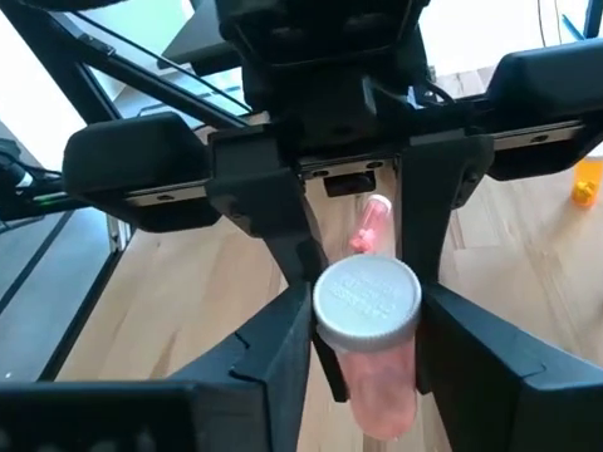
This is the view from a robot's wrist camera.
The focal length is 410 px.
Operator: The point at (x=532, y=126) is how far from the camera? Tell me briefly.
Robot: Looks like 121mm.
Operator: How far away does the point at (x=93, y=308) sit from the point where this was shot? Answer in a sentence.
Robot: It's 480mm away.
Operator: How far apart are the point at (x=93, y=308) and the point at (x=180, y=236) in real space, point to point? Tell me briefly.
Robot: roughly 126mm
